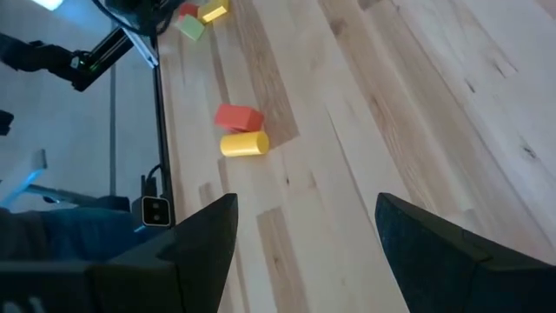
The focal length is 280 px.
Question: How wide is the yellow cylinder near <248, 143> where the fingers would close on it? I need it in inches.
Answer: 1.1 in

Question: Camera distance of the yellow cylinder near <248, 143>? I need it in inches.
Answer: 14.2 in

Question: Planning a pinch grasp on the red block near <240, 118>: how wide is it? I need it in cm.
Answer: 3.3 cm

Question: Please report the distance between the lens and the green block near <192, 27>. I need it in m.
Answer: 0.503 m

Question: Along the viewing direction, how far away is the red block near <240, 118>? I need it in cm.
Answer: 37.4 cm

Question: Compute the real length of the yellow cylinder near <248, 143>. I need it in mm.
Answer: 67 mm

